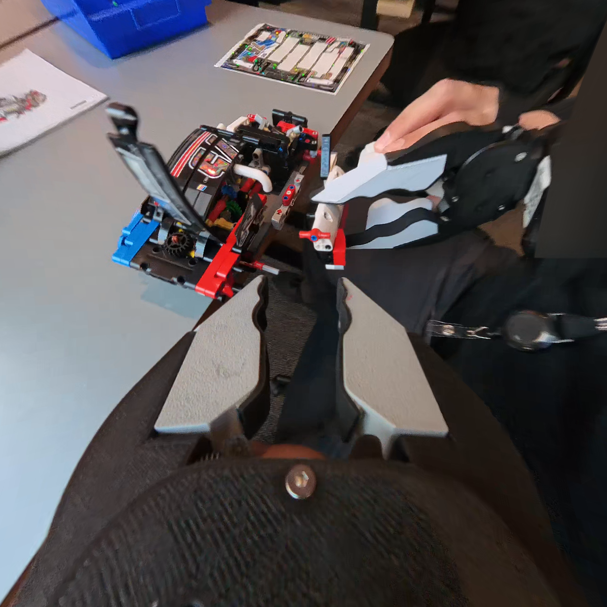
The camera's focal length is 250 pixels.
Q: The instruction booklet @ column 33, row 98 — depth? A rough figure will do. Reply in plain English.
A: It's 357 mm away.
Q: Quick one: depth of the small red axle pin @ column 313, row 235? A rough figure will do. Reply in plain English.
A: The depth is 196 mm.
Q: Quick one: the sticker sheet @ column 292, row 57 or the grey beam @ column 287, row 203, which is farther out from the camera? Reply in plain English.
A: Looks like the sticker sheet.
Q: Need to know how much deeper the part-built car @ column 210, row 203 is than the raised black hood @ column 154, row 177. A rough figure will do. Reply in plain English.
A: That's about 51 mm.
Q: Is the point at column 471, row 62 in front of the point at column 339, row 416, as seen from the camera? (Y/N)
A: N
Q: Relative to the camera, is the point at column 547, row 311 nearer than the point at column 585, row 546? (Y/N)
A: N
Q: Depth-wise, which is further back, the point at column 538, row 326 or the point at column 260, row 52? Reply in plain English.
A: The point at column 260, row 52 sits farther back.
